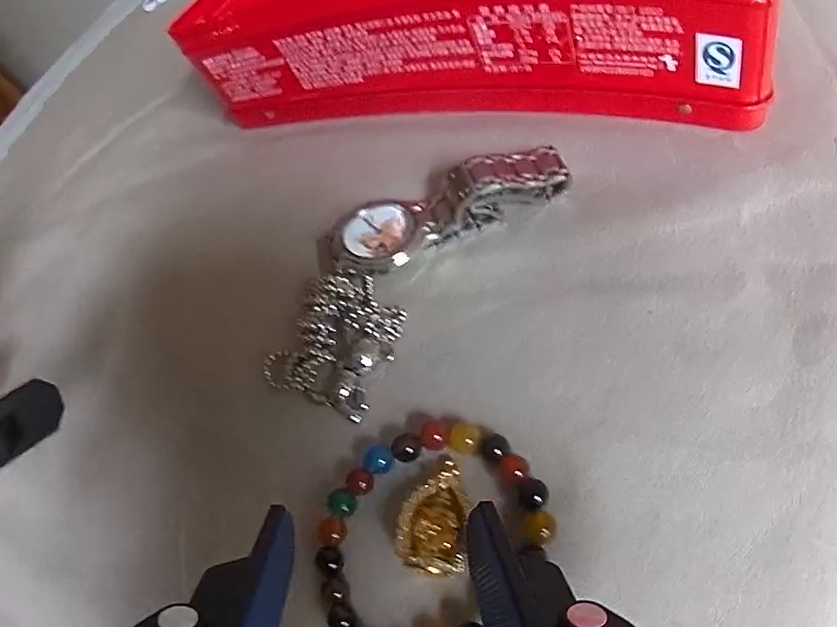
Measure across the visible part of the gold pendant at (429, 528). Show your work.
True size ≈ 2.9 cm
Endpoints: (424, 574), (439, 459)
Apparent size = √((439 - 424)² + (574 - 459)²) = 116 px
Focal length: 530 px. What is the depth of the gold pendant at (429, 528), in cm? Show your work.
Distance = focal length · true size / apparent size = 530 · 2.9 / 116 = 13.2 cm
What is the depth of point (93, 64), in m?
0.461
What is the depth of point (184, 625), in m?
0.071
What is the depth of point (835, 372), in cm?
10.2
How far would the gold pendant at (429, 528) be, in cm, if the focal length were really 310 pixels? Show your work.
Distance = focal length · true size / apparent size = 310 · 2.9 / 116 = 7.8 cm
